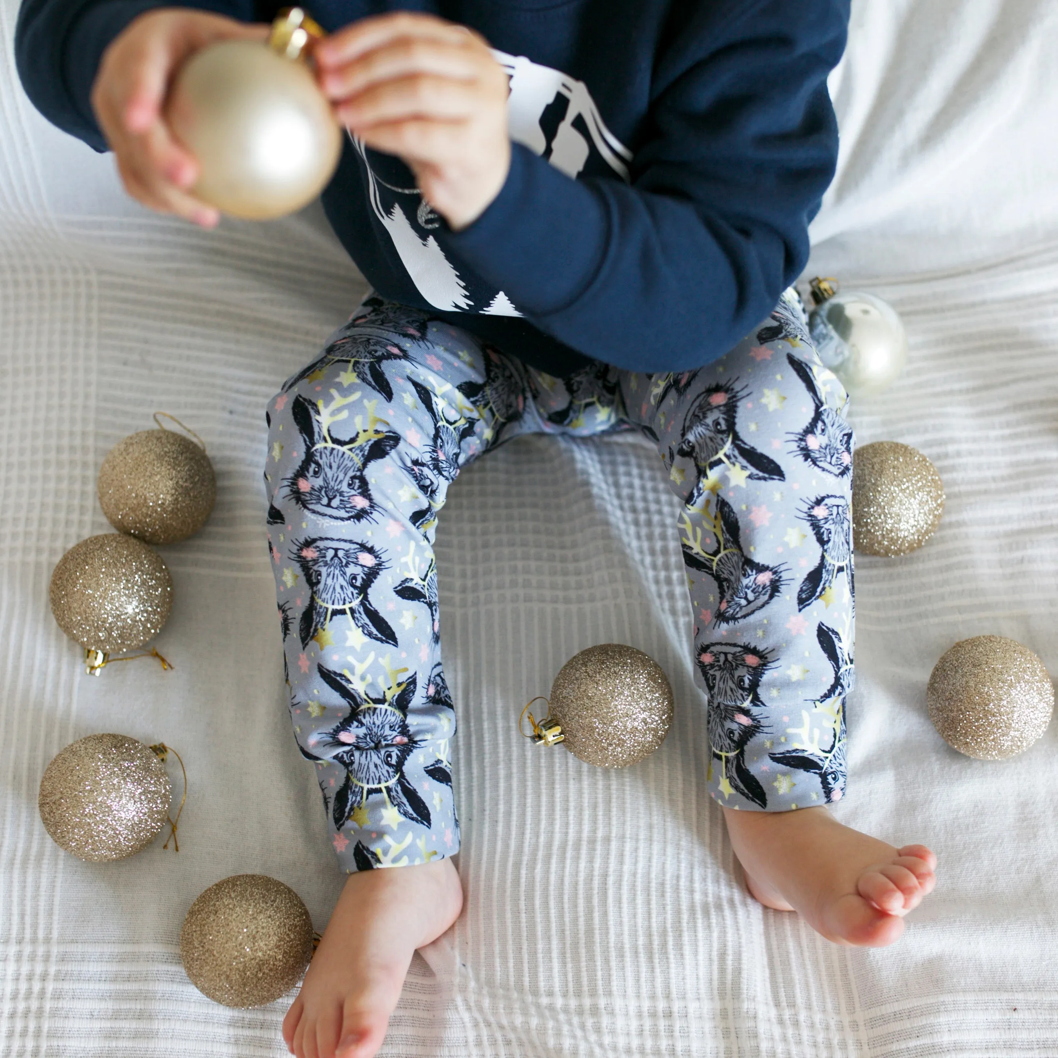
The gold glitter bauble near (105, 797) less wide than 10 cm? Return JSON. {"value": true}
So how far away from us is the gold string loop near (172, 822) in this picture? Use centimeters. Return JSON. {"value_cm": 72.6}
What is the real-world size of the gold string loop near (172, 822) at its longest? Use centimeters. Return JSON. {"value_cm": 5.0}
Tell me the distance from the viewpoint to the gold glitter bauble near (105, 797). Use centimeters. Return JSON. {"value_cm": 69.0}
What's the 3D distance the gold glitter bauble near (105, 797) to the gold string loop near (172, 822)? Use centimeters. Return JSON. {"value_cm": 4.6}
